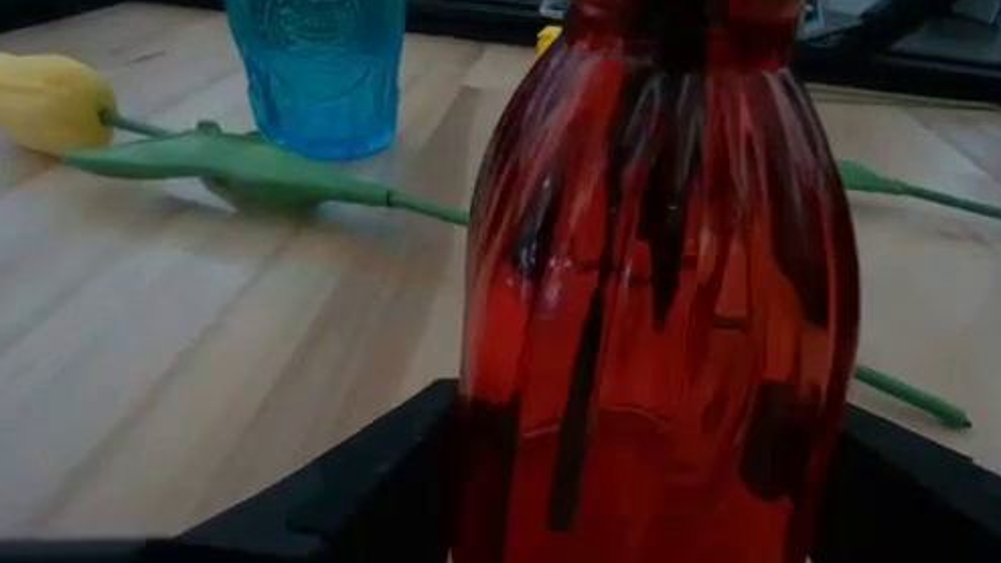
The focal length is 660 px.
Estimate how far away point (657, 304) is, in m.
0.069
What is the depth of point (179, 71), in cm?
33.1
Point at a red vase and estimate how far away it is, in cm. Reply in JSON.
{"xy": [663, 312], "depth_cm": 6.9}
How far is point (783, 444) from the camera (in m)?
0.073
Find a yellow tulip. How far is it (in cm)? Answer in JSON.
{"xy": [43, 94], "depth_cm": 22.0}
